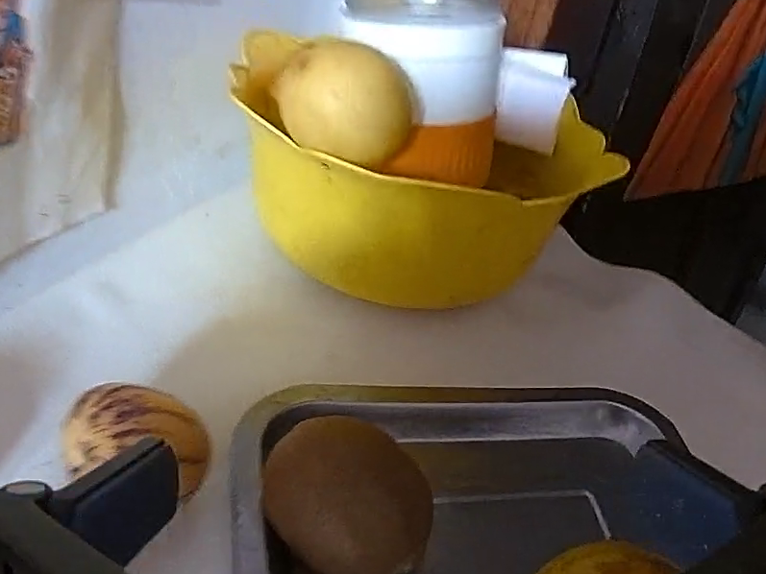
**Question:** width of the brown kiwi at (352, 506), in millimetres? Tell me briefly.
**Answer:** About 63 mm across.

